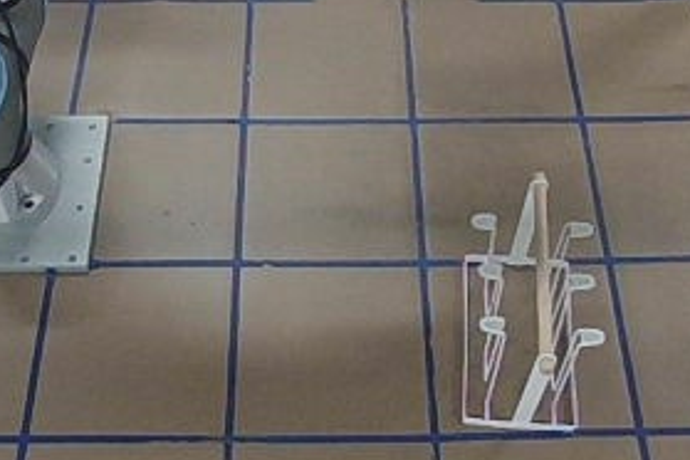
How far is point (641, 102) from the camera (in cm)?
130.7
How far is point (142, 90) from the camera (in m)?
1.327
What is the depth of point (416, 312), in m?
1.143
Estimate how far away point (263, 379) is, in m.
1.098
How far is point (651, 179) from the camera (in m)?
1.238
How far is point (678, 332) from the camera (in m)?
1.123
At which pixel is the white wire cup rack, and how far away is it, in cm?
(518, 335), 111.9 cm
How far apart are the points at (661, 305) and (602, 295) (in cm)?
7.5
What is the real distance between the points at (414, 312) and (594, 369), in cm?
22.8
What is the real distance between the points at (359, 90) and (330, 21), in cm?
14.8
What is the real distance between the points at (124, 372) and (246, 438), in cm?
17.3
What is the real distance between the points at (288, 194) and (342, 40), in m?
0.298
